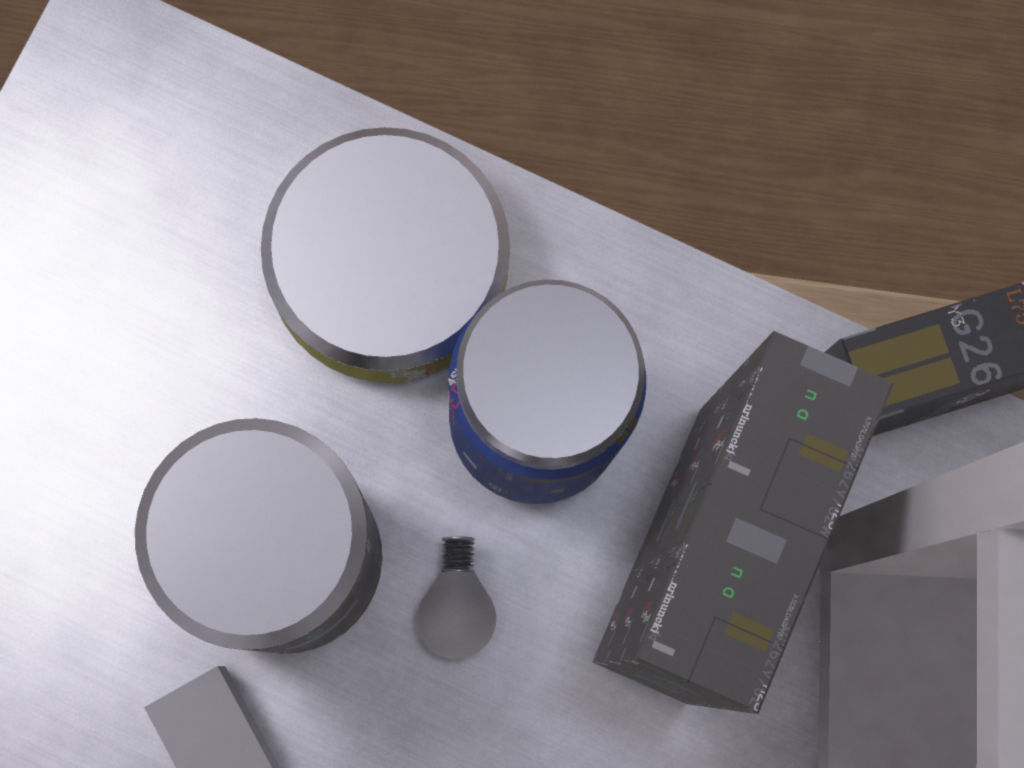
1. Can you tell me whether point [410, 203] or the box at [744, 527] is closer to the camera?
box at [744, 527]
2. Is the can at [383, 252] less than 20 in out from the lens? (Y/N)
N
3. Which one is farther, camera-wise: the jar at [544, 390] or point [883, 594]?
point [883, 594]
4. Depth reading at point [715, 160] (inches)? Roughly is fine. Number only.
56
5. How much distance separates the camera from point [155, 448] (inches)? Roughly is fine. Number only.
25
